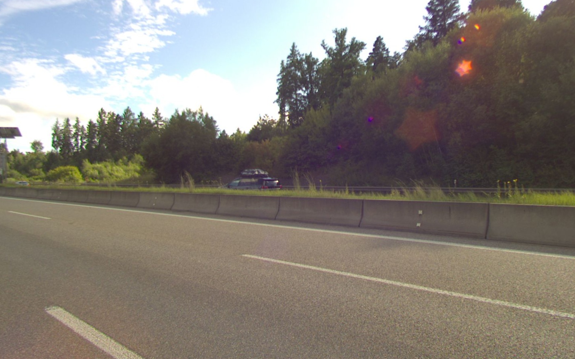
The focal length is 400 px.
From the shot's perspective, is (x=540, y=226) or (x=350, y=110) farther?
(x=350, y=110)

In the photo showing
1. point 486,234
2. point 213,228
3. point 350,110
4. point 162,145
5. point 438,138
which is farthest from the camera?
point 162,145

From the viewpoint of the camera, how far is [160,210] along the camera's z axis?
19.4m

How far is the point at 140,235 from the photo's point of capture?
10934 millimetres

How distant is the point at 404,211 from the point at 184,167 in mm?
56439

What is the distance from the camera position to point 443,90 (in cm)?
3094

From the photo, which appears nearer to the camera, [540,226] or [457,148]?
[540,226]

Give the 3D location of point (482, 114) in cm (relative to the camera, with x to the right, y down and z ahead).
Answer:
(1383, -446, 2794)

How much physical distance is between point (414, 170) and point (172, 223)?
25.0m

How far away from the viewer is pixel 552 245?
26.5 feet

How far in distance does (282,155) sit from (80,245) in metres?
36.3

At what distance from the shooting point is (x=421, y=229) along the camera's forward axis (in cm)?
1021

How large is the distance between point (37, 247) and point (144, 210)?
10850 mm

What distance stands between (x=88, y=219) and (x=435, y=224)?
13.1 meters

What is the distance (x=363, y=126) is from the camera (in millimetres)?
36510

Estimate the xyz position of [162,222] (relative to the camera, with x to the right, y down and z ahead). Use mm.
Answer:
(-4336, 1470, 14108)

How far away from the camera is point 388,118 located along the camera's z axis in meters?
35.0

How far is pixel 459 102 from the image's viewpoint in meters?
29.0

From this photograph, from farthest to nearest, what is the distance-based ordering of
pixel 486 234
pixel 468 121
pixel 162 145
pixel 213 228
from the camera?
1. pixel 162 145
2. pixel 468 121
3. pixel 213 228
4. pixel 486 234

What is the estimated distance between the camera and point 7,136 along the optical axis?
45674mm

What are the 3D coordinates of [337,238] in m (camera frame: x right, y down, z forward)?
(1.21, 1.39, 9.69)

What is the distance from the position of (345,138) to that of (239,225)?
3084 centimetres

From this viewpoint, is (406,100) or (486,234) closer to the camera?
(486,234)
